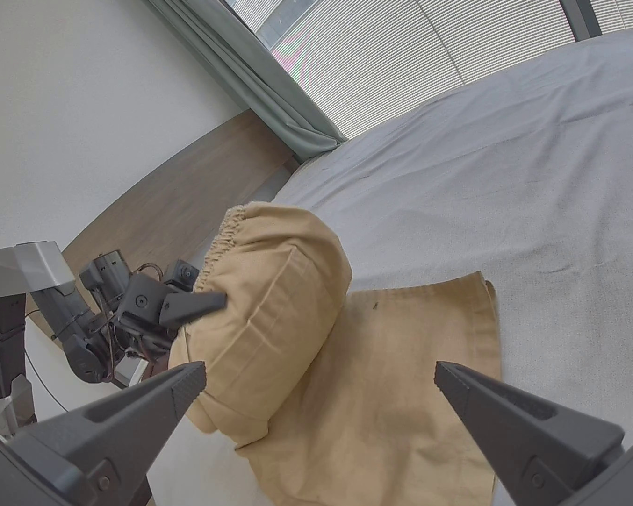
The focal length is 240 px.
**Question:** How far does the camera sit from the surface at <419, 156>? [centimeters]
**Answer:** Looks like 51.7 centimeters.

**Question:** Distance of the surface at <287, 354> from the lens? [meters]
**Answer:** Maybe 0.179 meters.

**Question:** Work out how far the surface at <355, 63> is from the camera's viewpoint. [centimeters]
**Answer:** About 94.2 centimeters from the camera.

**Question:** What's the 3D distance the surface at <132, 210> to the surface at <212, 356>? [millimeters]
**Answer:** It's about 992 millimeters.

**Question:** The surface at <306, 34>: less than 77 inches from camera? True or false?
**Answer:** True.

